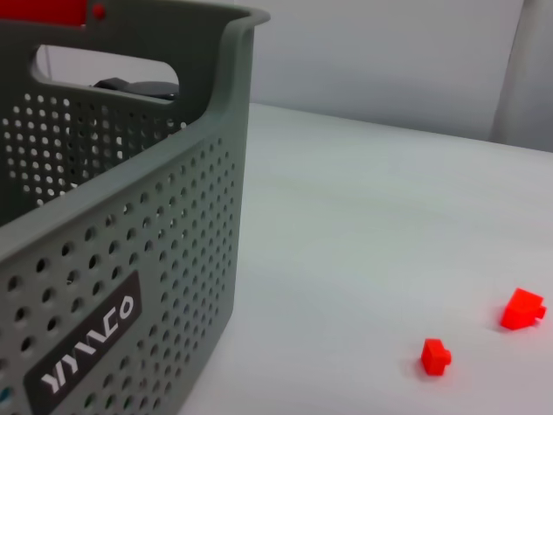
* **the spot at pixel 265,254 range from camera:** 43 cm
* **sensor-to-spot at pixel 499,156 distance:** 69 cm
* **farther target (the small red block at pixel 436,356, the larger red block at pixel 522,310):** the larger red block
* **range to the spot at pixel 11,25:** 35 cm
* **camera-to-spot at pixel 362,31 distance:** 76 cm
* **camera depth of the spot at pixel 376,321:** 37 cm
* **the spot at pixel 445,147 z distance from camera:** 71 cm
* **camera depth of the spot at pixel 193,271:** 25 cm
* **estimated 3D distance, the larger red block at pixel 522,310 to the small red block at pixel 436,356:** 9 cm
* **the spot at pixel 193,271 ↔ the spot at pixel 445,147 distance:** 54 cm
